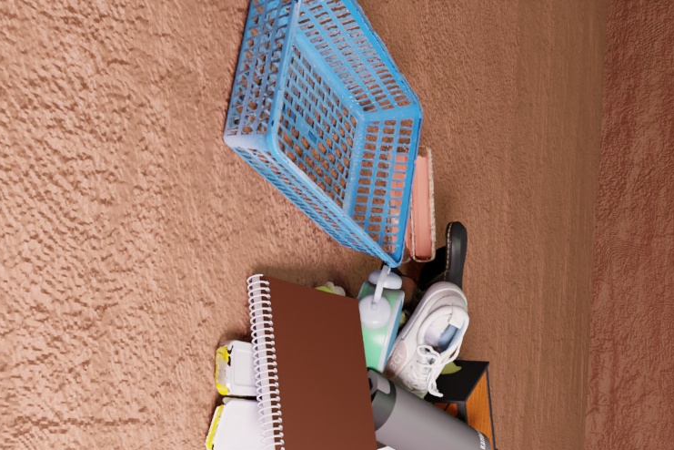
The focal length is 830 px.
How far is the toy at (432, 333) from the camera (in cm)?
129.4
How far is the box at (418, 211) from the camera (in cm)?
131.8
